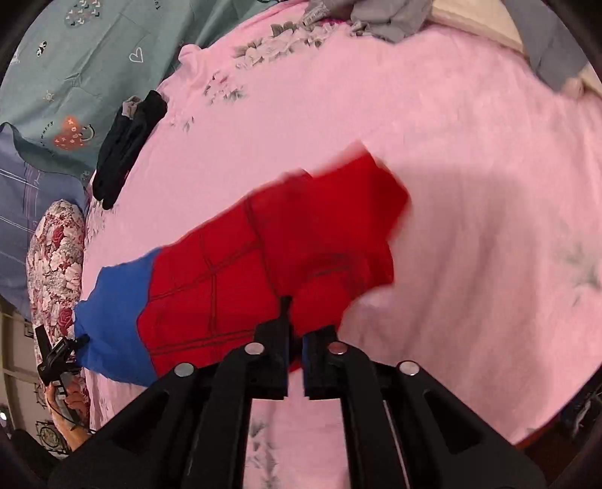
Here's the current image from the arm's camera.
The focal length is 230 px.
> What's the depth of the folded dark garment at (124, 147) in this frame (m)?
0.365 meters
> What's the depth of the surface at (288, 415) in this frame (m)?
0.105 meters
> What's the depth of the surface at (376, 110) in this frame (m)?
0.165 meters
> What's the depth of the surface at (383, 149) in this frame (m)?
0.149 meters
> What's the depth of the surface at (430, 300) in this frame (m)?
0.097 meters
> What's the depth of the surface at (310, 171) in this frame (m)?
0.175 meters
